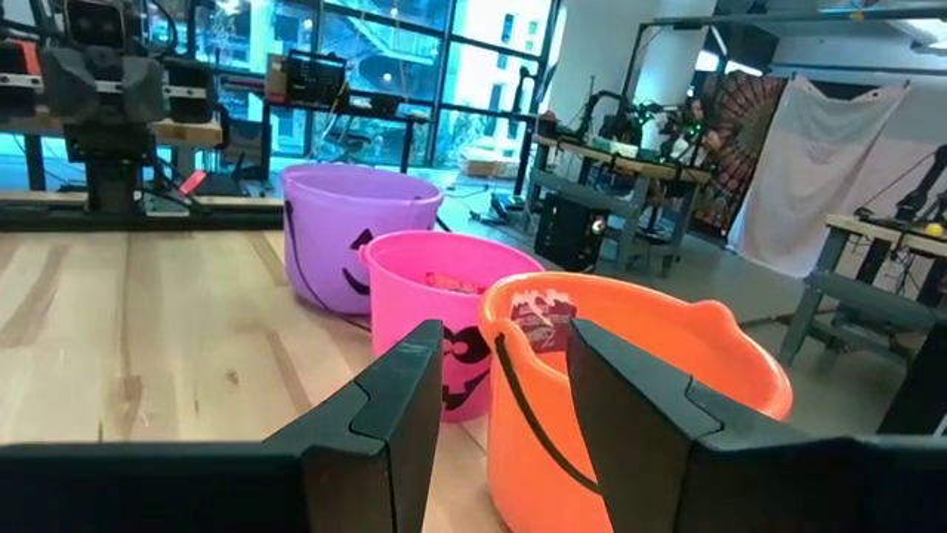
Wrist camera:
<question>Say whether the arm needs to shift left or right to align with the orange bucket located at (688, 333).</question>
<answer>right</answer>
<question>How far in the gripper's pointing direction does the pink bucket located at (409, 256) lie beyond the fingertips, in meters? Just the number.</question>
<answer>0.317</answer>
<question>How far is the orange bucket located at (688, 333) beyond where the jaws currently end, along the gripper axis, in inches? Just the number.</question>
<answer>7.2</answer>
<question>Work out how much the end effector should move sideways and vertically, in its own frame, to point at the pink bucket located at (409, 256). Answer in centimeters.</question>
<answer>left: 6.8, then down: 9.2</answer>
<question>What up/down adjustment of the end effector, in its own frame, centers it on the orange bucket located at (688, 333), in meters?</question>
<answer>down: 0.097</answer>
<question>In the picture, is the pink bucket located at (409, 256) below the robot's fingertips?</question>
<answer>no</answer>
